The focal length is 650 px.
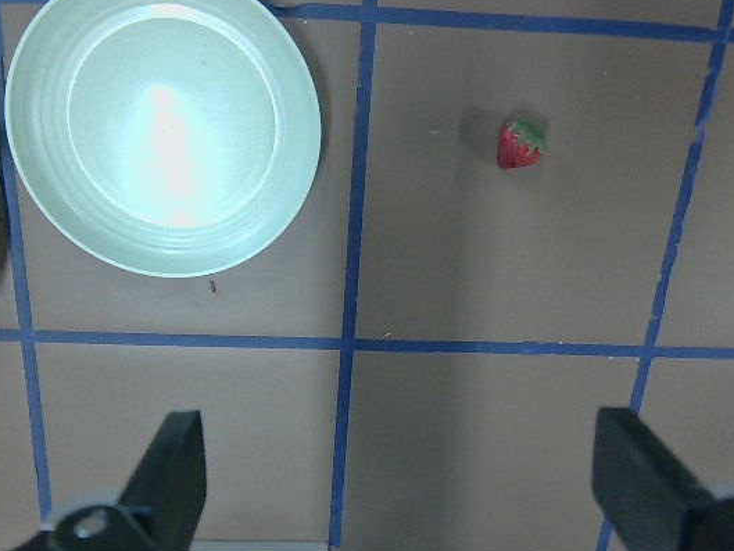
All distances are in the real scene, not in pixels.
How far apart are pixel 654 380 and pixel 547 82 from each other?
25.6 cm

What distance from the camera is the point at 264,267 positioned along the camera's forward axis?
46.7cm

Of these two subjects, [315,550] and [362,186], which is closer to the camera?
[362,186]

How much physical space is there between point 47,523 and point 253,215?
1.054 ft

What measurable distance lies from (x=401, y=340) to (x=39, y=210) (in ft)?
0.901

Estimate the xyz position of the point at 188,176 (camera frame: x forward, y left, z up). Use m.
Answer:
(0.435, 0.121, 0.067)

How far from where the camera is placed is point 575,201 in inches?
18.44

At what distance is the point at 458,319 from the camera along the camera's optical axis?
0.494 meters

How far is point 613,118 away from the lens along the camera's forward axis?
0.450m

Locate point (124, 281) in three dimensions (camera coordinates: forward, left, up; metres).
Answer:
(0.463, 0.175, -0.004)

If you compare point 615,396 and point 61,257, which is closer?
point 61,257

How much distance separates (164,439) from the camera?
0.127 m

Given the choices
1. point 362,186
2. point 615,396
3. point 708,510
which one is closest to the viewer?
point 708,510

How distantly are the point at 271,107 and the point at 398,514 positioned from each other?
350mm

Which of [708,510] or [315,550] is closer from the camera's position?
[708,510]

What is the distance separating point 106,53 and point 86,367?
0.752 feet

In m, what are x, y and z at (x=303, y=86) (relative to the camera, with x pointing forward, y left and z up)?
(0.409, 0.040, 0.120)

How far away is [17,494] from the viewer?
52.0cm

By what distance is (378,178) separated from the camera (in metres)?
0.451

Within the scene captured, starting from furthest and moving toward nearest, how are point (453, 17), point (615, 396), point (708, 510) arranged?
point (615, 396) > point (453, 17) > point (708, 510)

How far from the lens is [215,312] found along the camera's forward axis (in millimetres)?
477

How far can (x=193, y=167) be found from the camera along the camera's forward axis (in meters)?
0.433

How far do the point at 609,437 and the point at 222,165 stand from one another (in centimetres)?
34.9
